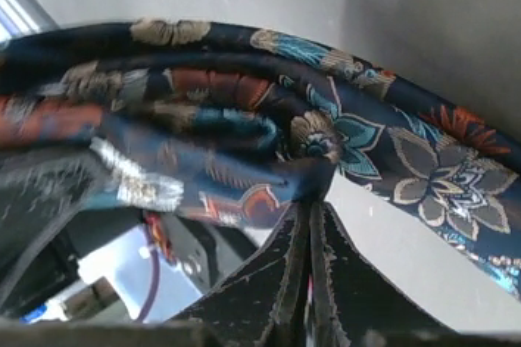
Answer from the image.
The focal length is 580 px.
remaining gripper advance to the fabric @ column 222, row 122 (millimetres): 8
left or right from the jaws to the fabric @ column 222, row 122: left
